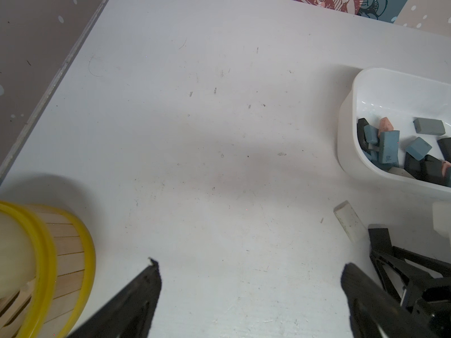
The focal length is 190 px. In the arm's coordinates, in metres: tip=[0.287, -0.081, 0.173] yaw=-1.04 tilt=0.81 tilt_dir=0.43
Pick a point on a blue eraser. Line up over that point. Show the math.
Blue eraser: at (417, 149)
Where the gripper would land: (234, 250)
Gap right in the picture: about 0.278 m
Gap up in the picture: about 0.134 m
Picture right, in the arm's axes = (cos(yaw), sin(yaw)) = (cos(-1.04), sin(-1.04)) = (0.506, -0.862)
Picture up, in the arm's axes = (-sin(yaw), cos(yaw)) = (0.862, 0.506)
Move = gap right * picture right + gap up * picture up = 0.278 * (0.506, -0.862) + 0.134 * (0.862, 0.506) = (0.256, -0.172) m
Target = tip + move = (0.287, -0.081) + (0.256, -0.172) = (0.543, -0.253) m
Distance to move = sqrt(0.256^2 + (-0.172)^2) = 0.308 m
Lined up already (within 0.02 m)? 0.308 >= 0.02, so no
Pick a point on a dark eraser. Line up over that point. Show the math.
Dark eraser: at (448, 143)
Where the gripper would land: (234, 250)
Gap right in the picture: about 0.349 m
Gap up in the picture: about 0.151 m
Picture right, in the arm's axes = (cos(yaw), sin(yaw)) = (cos(-1.04), sin(-1.04)) = (0.506, -0.862)
Picture up, in the arm's axes = (-sin(yaw), cos(yaw)) = (0.862, 0.506)
Move = gap right * picture right + gap up * picture up = 0.349 * (0.506, -0.862) + 0.151 * (0.862, 0.506) = (0.307, -0.224) m
Target = tip + move = (0.287, -0.081) + (0.307, -0.224) = (0.594, -0.305) m
Distance to move = sqrt(0.307^2 + (-0.224)^2) = 0.380 m
Lined up already (within 0.02 m)? 0.380 >= 0.02, so no
